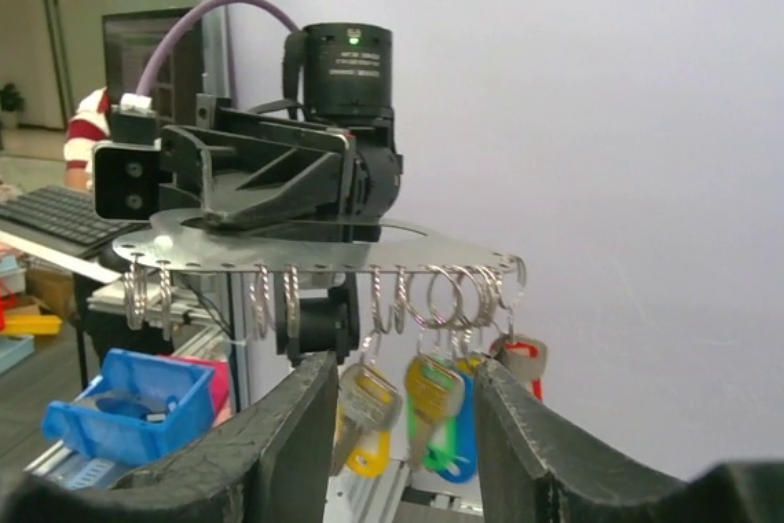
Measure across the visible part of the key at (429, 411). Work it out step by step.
Physical size ≈ 1.8 cm
Opposite edges: (410, 412), (458, 410)
Apparent size = √((458 − 410)² + (412 − 410)²) = 48 px
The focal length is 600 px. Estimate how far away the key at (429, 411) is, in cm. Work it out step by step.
Distance from the camera = focal length × physical size ÷ apparent size = 600 × 1.8 ÷ 48 = 22.5 cm
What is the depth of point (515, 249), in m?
0.831
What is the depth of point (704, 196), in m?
0.755
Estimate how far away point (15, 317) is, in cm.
292.4
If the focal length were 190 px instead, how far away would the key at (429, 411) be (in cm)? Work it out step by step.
Distance from the camera = focal length × physical size ÷ apparent size = 190 × 1.8 ÷ 48 = 7.1 cm
